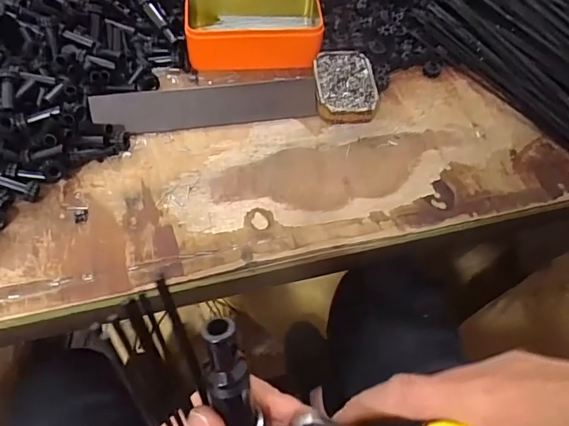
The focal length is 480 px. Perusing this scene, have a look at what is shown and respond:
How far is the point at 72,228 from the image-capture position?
40.3 centimetres

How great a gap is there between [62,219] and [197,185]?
0.384ft

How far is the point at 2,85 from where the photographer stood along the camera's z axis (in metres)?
0.411

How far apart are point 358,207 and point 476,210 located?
0.351ft

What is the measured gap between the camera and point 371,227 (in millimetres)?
421

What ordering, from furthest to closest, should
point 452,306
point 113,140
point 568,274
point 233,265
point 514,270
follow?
point 452,306
point 514,270
point 568,274
point 113,140
point 233,265

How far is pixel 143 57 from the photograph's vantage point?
1.630 ft

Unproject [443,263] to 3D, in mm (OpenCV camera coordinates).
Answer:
(329, 104, 989)

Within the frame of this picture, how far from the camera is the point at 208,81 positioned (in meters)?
0.508

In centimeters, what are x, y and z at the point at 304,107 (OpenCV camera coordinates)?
(2.0, -10.8, 49.0)

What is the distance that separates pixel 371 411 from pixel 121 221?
26.9 cm

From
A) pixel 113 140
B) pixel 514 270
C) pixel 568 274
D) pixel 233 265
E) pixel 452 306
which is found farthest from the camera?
pixel 452 306

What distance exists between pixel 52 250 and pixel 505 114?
17.90 inches

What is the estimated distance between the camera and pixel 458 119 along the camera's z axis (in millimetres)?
498

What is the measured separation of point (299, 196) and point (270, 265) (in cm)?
7.3

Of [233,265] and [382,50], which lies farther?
[382,50]

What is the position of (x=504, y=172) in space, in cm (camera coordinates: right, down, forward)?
(21.1, -3.9, 46.1)

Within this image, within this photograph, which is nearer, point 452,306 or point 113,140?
point 113,140

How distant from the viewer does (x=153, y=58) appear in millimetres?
503

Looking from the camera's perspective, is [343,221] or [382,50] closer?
[343,221]

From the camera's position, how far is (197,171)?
0.444 m

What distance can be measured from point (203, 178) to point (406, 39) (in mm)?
278

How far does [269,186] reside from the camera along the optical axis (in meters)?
0.441
